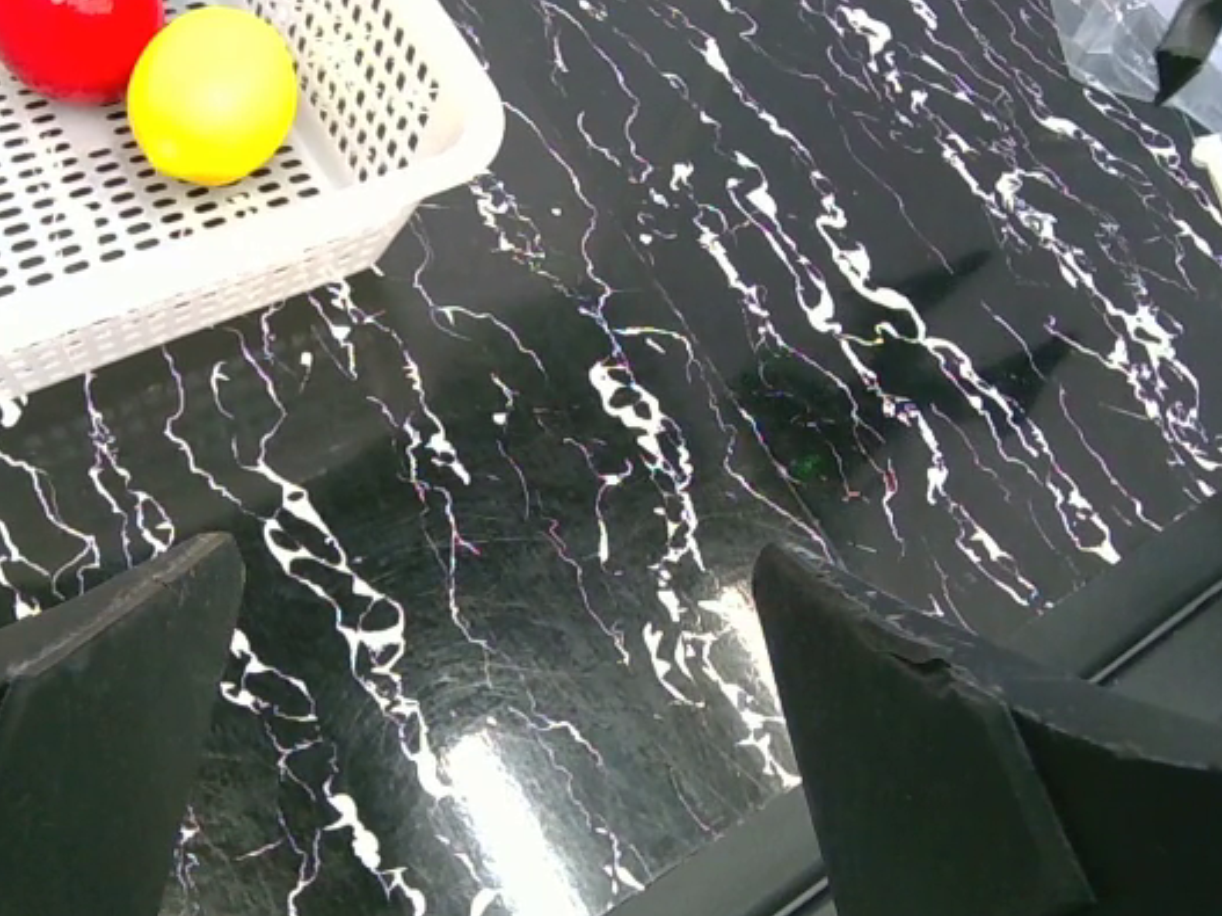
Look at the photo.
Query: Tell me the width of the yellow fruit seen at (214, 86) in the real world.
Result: Just about 70 mm.
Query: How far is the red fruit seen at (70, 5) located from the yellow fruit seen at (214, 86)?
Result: I'd say 74 mm.
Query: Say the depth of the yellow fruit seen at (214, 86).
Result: It's about 375 mm away.
